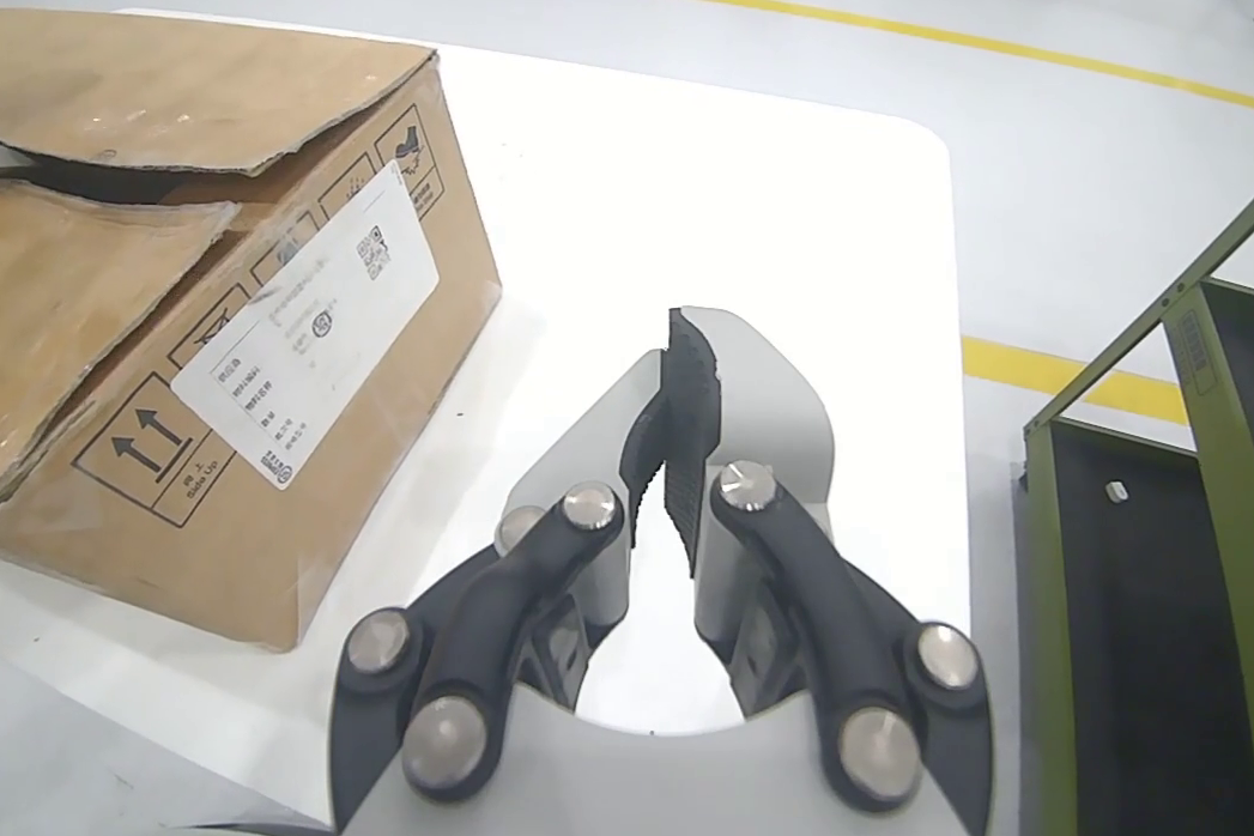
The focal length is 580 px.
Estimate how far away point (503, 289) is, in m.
0.40
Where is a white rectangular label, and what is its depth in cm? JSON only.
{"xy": [308, 319], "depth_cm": 23.3}
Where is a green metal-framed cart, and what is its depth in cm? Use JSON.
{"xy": [1230, 523], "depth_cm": 49.5}
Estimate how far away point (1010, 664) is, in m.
0.82
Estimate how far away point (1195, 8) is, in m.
2.26
